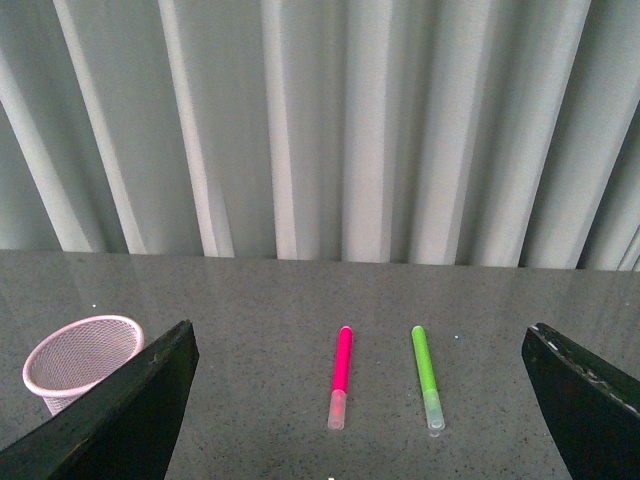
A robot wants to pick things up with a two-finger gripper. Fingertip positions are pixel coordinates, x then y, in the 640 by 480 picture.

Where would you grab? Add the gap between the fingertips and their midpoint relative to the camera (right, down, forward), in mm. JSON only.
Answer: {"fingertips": [[407, 374], [441, 375]], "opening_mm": 37, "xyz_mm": [114, 143, 434]}

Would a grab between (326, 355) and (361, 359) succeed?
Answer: Yes

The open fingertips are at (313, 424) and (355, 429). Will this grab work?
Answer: No

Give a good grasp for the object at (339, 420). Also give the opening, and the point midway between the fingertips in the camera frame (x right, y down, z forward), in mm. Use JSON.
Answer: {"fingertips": [[325, 371], [358, 374]], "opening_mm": 36, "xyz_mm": [24, 141, 438]}

